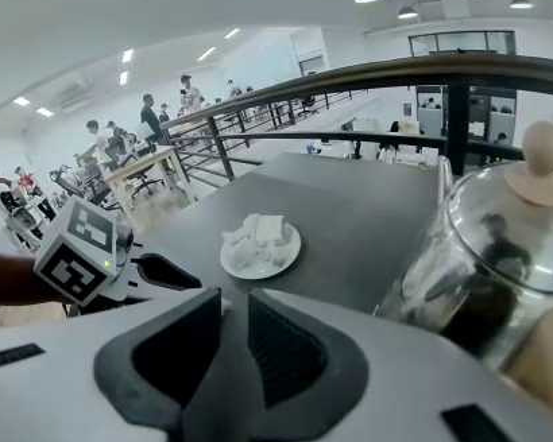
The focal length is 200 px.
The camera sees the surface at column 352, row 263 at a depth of 32.6cm.
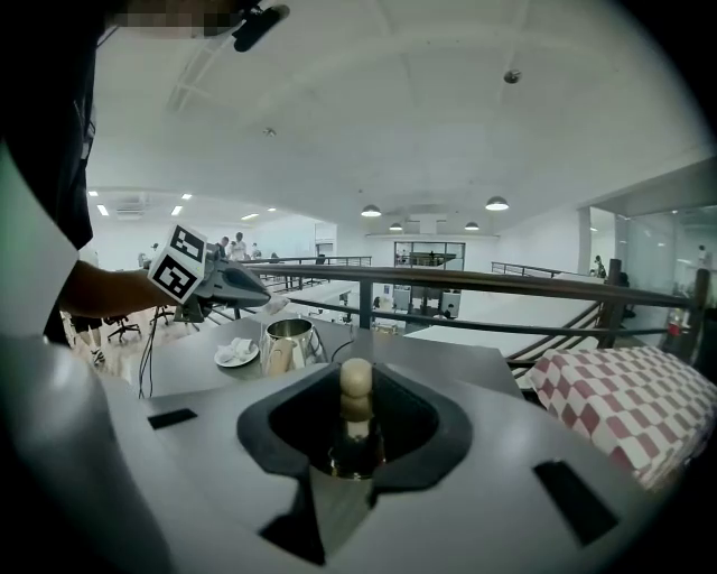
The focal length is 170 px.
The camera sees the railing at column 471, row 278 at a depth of 61.7cm.
